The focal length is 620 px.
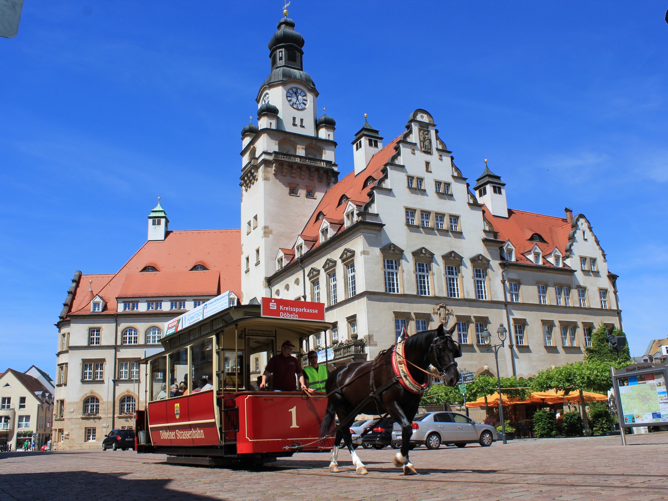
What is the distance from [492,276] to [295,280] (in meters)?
13.8

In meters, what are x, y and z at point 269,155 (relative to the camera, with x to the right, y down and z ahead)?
(-5.23, -7.65, 50.03)

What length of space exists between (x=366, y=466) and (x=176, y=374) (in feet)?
17.8

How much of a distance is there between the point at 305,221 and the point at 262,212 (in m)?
3.70

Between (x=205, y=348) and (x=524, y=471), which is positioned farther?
(x=205, y=348)

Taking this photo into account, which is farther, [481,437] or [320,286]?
[320,286]

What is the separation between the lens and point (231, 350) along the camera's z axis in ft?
43.5

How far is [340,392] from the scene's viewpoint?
39.0ft

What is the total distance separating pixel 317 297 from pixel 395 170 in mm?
9914

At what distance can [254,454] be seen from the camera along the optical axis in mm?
12868

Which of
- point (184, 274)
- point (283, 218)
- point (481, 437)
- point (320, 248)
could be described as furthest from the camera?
point (184, 274)

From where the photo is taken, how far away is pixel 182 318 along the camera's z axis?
15751 mm

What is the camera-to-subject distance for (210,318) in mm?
13860

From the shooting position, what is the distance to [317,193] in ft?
171

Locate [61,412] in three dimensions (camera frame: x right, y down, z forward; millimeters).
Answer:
(-26517, 15787, 60197)

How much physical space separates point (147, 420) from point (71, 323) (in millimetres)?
48116

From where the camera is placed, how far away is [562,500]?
6.18m

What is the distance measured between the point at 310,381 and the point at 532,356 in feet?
104

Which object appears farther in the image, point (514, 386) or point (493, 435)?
point (514, 386)

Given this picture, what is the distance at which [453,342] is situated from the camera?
33.0ft

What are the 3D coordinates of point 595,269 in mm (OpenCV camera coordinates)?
(20265, 1470, 47994)

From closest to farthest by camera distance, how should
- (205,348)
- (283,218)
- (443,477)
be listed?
(443,477), (205,348), (283,218)

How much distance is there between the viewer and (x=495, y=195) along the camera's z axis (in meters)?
51.5
